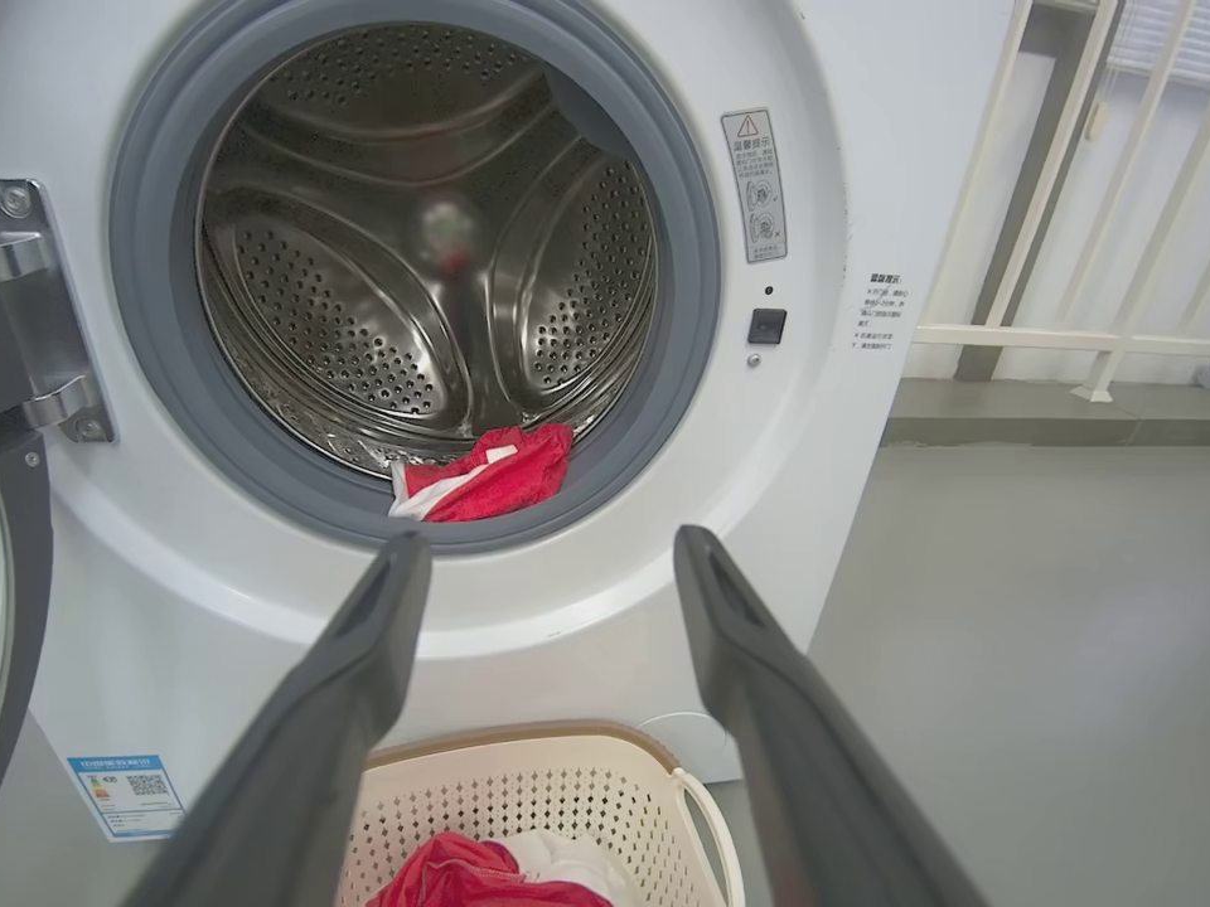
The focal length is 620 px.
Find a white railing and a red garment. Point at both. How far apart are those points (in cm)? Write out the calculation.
White railing: at (1201, 256), depth ≈ 145.8 cm
Red garment: at (517, 480), depth ≈ 42.7 cm
Difference in the image plane ≈ 170.1 cm
Depth difference = 145.8 - 42.7 = 103.1 cm
Straight-line distance = √(difference in the image plane² + depth difference²) = √(170.1² + 103.1²) = 198.9 cm
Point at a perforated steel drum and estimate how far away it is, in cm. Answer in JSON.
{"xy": [427, 231], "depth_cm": 64.3}
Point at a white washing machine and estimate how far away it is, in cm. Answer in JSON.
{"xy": [372, 228], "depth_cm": 63.6}
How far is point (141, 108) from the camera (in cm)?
27.4
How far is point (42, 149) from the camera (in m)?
0.28
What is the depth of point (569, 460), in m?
0.44
